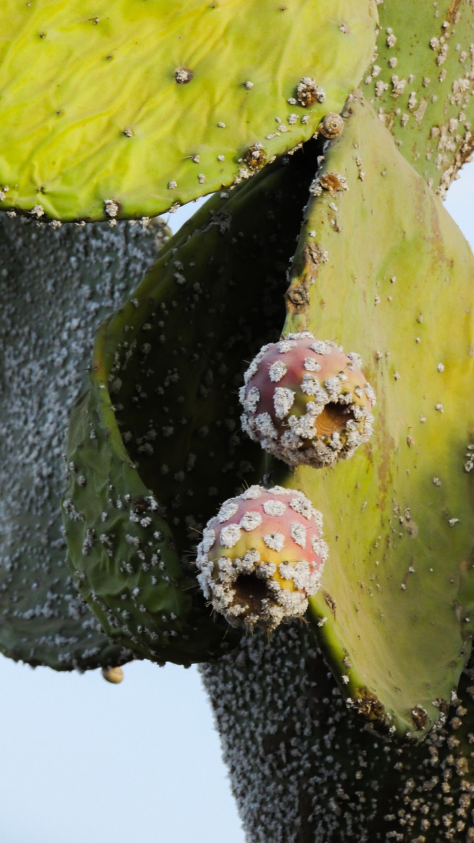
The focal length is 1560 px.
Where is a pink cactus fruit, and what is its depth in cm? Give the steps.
Pixel: (261, 556)
Endpoints: (236, 625), (288, 489)
Size in the image = sqrt((288 - 236)**2 + (625 - 489)**2) = 146 px
True size ~ 5.5 cm
Depth = focal length * true size / size in the image = 1560 * 5.5 / 146 = 58.8 cm
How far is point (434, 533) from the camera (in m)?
0.77
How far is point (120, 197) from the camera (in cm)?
61.2
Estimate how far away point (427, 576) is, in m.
0.77
